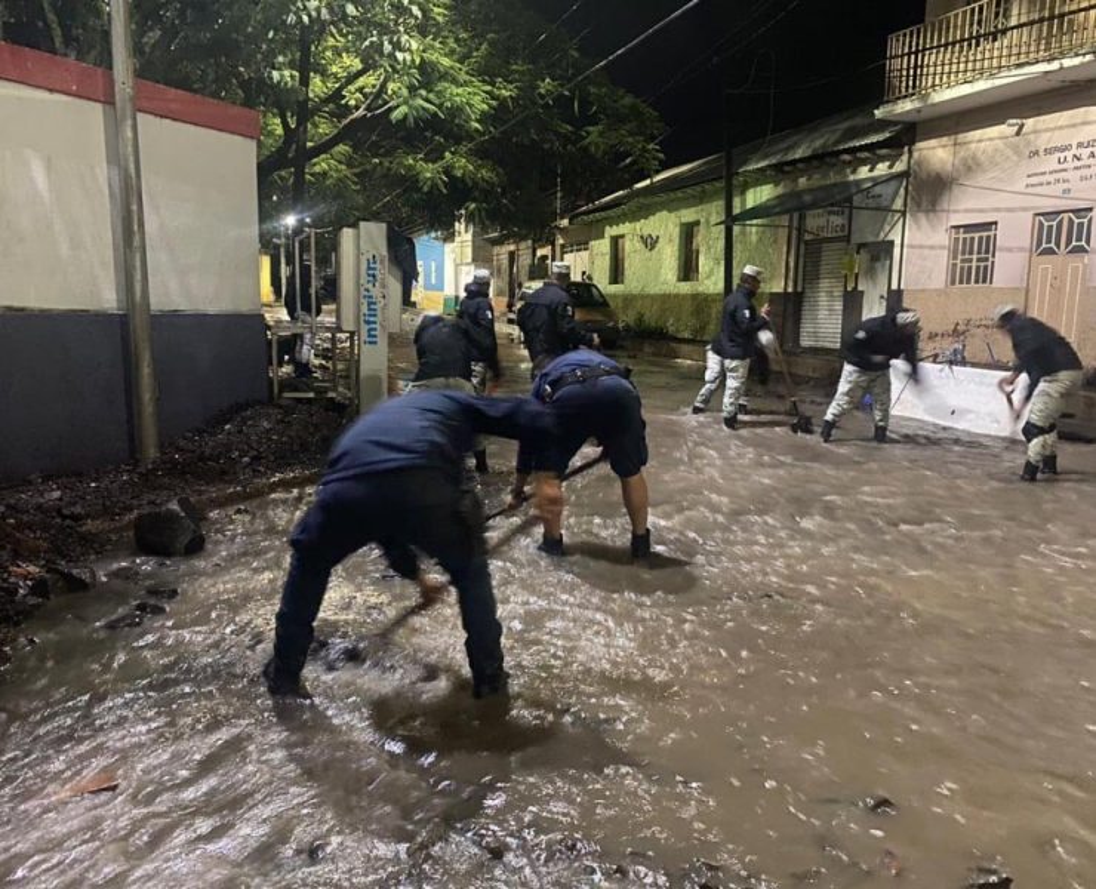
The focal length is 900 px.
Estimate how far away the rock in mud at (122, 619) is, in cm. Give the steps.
Opposite edges: (105, 622), (146, 616)
Real size ≈ 20.3 cm
Apparent size = sqrt((146 - 105)^2 + (622 - 616)^2) = 41 px
Depth = focal length * real size / apparent size = 900 * 20.3 / 41 = 445.6 cm
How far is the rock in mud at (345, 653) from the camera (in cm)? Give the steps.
Opposite edges: (324, 659), (366, 648)
Real size ≈ 19.7 cm
Apparent size = sqrt((366 - 324)^2 + (659 - 648)^2) = 43 px
Depth = focal length * real size / apparent size = 900 * 19.7 / 43 = 412.3 cm
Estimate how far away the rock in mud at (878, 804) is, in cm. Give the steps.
Opposite edges: (863, 805), (896, 805)
Real size ≈ 10.9 cm
Apparent size = 896 - 863 = 33 px
Depth = focal length * real size / apparent size = 900 * 10.9 / 33 = 297.3 cm
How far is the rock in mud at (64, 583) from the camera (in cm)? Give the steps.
Opposite edges: (31, 584), (97, 579)
Real size ≈ 35.4 cm
Apparent size = sqrt((97 - 31)^2 + (584 - 579)^2) = 66 px
Depth = focal length * real size / apparent size = 900 * 35.4 / 66 = 482.7 cm
